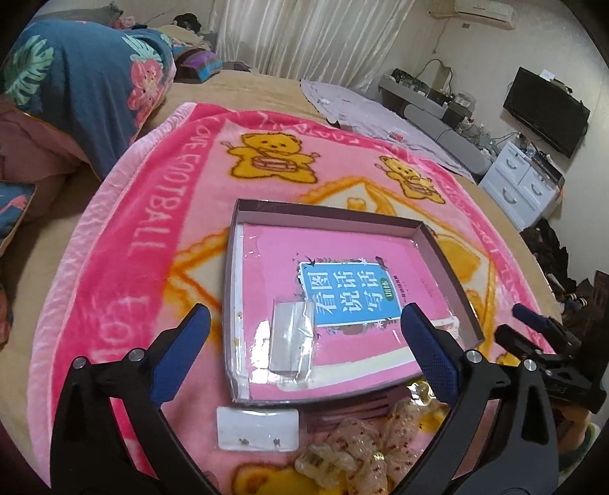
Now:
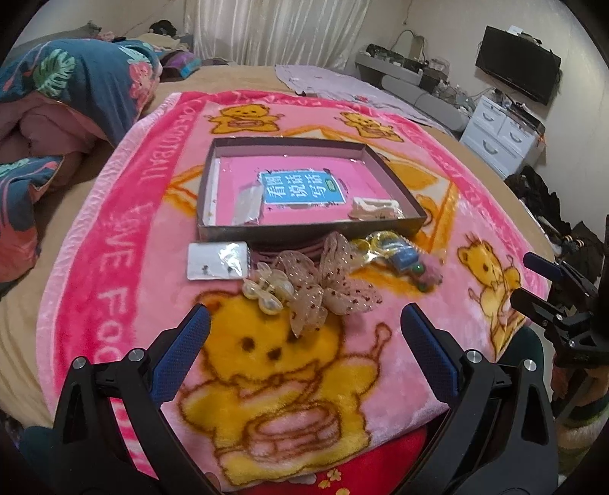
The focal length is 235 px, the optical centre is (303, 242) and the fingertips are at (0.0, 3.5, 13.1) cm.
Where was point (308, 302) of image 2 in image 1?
[373, 485]
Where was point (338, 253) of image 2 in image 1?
[406, 421]
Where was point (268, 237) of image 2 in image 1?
[326, 401]
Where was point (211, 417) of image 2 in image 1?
out of view
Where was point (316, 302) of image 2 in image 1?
[382, 484]
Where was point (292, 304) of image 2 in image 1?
[352, 480]
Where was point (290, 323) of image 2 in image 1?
out of view
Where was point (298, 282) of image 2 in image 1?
[359, 454]
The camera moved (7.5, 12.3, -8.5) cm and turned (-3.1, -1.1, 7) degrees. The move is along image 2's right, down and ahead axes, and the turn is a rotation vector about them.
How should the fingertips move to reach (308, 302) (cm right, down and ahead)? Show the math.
In image 1: (373, 485)
Lens distortion: too large to triangulate
Estimated depth ≈ 19.2 cm
Right of the camera = (x - centre x) × depth / focal length = (308 - 303) × 19.2 / 235 = 0.4 cm
Down from the camera = (y - centre y) × depth / focal length = (302 - 242) × 19.2 / 235 = 4.9 cm
Offset = (right, down, depth) - fingertips = (0.4, 4.9, 19.2) - (0.0, 3.5, 13.1) = (0.4, 1.4, 6.1) cm
Would the fingertips close on that exact spot? no
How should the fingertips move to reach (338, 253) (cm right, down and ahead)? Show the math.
In image 1: (406, 421)
Lens distortion: too large to triangulate
Estimated depth ≈ 23.3 cm
Right of the camera = (x - centre x) × depth / focal length = (338 - 303) × 23.3 / 235 = 3.5 cm
Down from the camera = (y - centre y) × depth / focal length = (253 - 242) × 23.3 / 235 = 1.1 cm
Offset = (right, down, depth) - fingertips = (3.5, 1.1, 23.3) - (0.0, 3.5, 13.1) = (3.5, -2.4, 10.2) cm
Would the fingertips close on that exact spot? no
